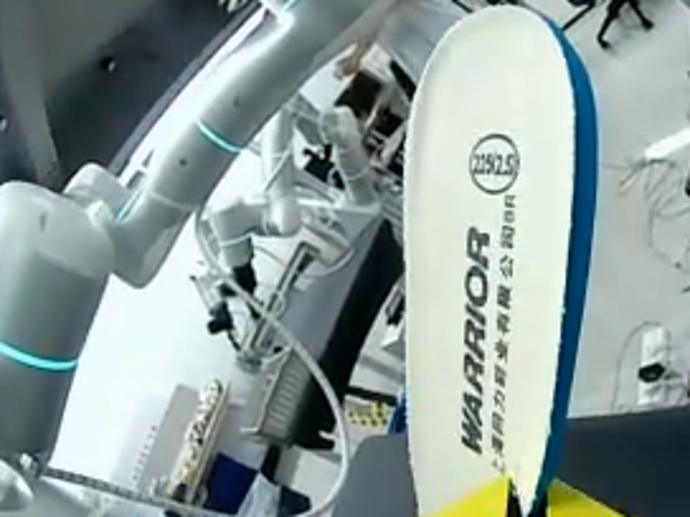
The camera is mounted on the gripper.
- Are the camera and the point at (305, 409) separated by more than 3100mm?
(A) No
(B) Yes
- A
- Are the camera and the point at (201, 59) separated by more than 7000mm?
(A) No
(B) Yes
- A
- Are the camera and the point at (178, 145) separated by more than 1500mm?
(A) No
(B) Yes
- A
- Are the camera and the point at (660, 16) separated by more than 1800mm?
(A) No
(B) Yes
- B
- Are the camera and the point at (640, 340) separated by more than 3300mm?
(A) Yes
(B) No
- B
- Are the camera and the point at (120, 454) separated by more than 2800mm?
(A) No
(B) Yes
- B
